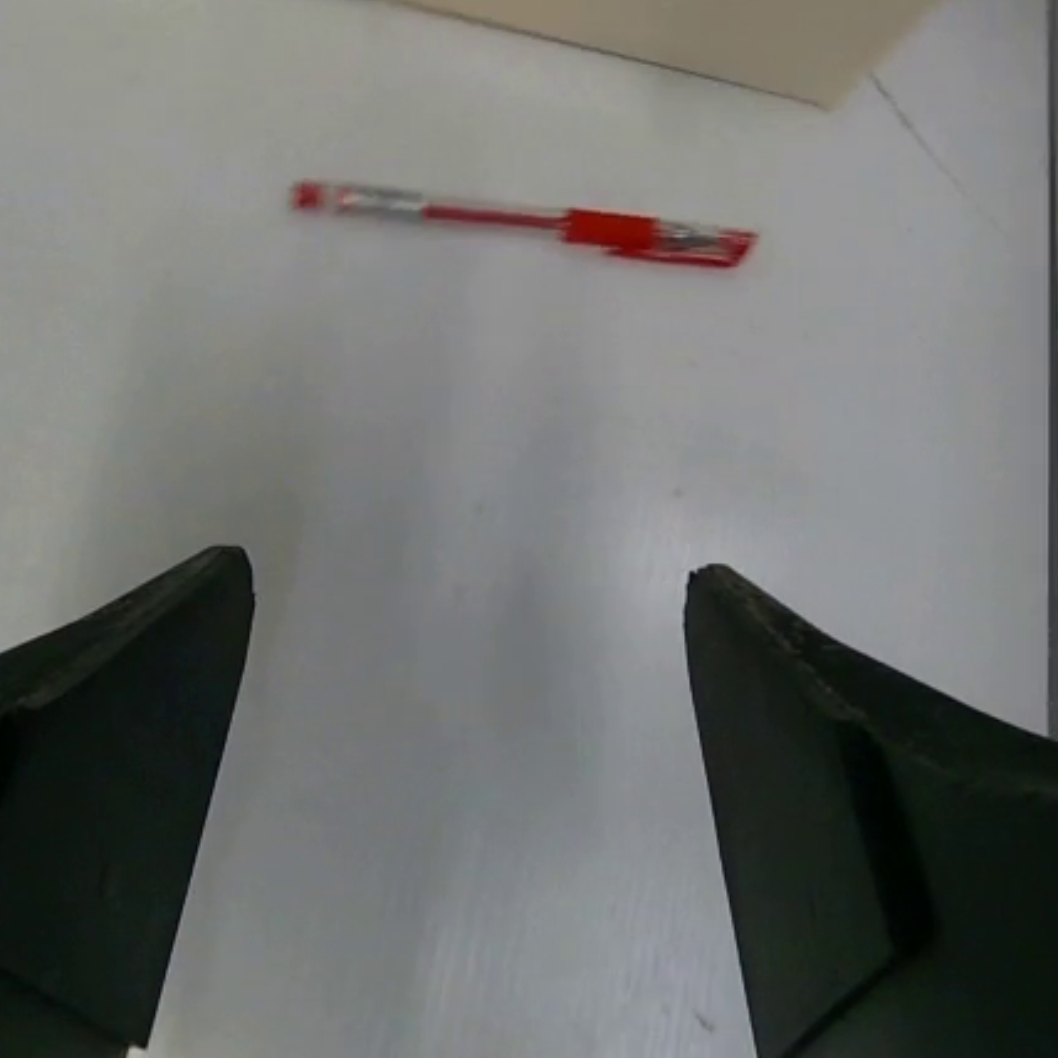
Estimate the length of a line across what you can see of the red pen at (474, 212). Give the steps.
Physical size: about 14.7 cm
Edge pixels: (296, 186), (748, 254)
Size in pixels = sqrt((748 - 296)^2 + (254 - 186)^2) = 457 px
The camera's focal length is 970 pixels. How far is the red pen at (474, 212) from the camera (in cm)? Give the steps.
Depth = focal length * physical size / size in pixels = 970 * 14.7 / 457 = 31.2 cm
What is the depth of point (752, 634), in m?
0.11
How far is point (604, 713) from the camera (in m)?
0.27
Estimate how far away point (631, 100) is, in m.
0.33
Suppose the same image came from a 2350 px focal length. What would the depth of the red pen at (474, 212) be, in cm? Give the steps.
Depth = focal length * physical size / size in pixels = 2350 * 14.7 / 457 = 75.6 cm
